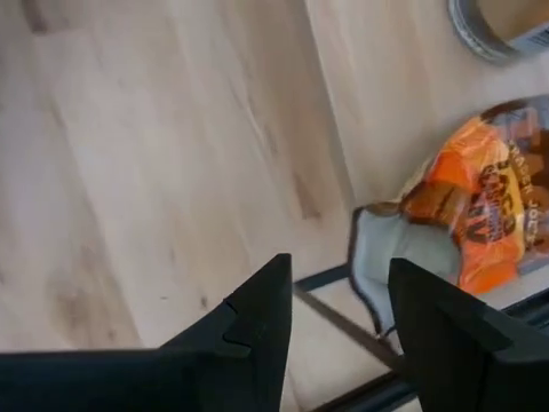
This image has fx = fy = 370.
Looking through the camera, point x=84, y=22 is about 0.26 m away.
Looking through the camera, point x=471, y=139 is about 0.15 m away.
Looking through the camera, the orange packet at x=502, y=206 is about 0.15 m away.
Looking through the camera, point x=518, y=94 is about 0.16 m away.
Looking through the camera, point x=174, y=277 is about 0.27 m away.
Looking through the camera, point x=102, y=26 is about 0.26 m away.
